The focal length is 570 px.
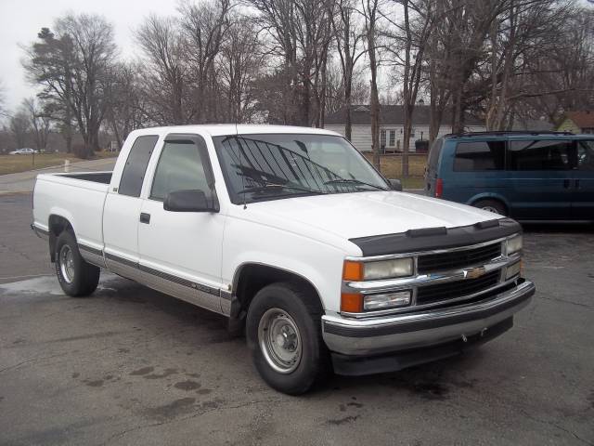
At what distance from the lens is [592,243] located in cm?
1024

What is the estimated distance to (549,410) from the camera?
371cm

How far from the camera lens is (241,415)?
3.66 m

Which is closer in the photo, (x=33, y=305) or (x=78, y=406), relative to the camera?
(x=78, y=406)

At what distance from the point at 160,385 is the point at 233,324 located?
2.25ft

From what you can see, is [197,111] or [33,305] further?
[197,111]

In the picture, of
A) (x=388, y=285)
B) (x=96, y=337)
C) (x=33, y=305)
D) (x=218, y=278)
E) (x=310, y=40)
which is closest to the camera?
(x=388, y=285)

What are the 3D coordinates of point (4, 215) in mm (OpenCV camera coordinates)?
(-7804, -210, 15156)

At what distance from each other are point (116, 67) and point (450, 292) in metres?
67.5

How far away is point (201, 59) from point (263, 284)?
29.5m

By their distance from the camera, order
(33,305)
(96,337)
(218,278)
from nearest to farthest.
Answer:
(218,278), (96,337), (33,305)

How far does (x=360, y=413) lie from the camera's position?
3689 mm

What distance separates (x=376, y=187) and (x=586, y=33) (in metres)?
28.1

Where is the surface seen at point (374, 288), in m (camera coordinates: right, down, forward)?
(0.46, 0.39, 3.40)

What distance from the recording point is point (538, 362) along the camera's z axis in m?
4.55

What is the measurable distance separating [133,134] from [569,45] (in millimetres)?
24962

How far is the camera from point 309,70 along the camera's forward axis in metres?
28.6

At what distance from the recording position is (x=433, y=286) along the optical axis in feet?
11.8

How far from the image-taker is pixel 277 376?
3.98 m

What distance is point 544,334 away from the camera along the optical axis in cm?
524

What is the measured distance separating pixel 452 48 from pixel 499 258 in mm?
18789

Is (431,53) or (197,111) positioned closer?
(431,53)

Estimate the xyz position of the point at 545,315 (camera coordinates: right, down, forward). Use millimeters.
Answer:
(2556, 951, 5855)
